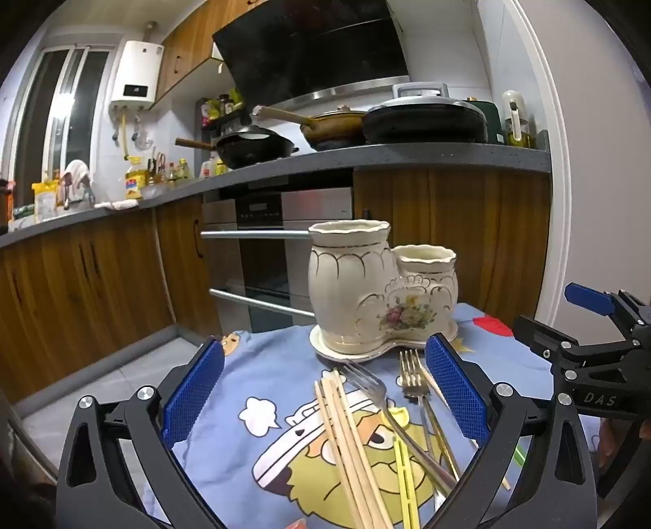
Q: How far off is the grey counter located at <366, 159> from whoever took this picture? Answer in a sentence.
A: The estimated depth of the grey counter located at <366, 159> from the camera is 48.1 centimeters.
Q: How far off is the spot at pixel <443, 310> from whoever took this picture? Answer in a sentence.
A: The estimated depth of the spot at pixel <443, 310> from the camera is 24.7 centimeters.
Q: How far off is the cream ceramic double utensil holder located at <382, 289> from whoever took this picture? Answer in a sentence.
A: The estimated depth of the cream ceramic double utensil holder located at <382, 289> from the camera is 23.5 centimeters.
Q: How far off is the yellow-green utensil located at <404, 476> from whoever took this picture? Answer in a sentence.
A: The estimated depth of the yellow-green utensil located at <404, 476> from the camera is 12.5 centimeters.
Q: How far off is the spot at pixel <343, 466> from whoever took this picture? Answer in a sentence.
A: The estimated depth of the spot at pixel <343, 466> from the camera is 14.4 centimeters.
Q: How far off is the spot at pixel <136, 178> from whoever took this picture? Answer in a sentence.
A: The estimated depth of the spot at pixel <136, 178> from the camera is 115.9 centimeters.
